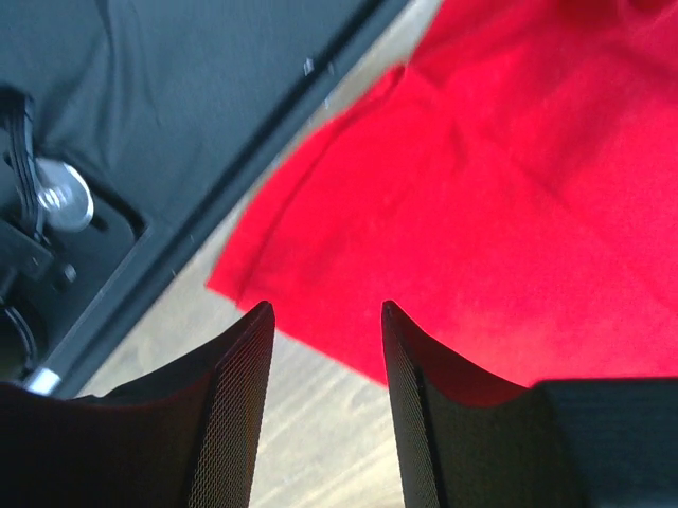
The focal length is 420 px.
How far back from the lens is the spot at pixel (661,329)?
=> About 193 mm
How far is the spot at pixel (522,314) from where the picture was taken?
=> About 192 mm
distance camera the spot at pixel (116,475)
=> About 54 mm
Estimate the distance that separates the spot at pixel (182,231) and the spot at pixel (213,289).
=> About 30 mm
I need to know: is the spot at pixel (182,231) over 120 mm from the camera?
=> Yes
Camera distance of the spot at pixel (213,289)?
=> About 194 mm
